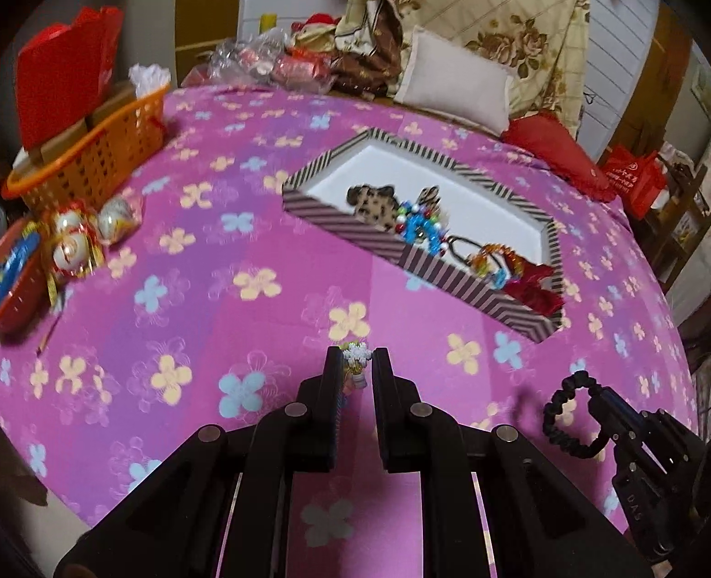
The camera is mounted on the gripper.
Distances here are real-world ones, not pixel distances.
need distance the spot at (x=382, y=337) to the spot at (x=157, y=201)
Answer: Approx. 0.326 m
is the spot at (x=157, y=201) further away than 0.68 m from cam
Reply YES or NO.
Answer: NO
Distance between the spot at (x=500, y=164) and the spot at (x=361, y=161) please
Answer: Approx. 0.330 m
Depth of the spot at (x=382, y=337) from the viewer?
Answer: Approx. 0.234 m
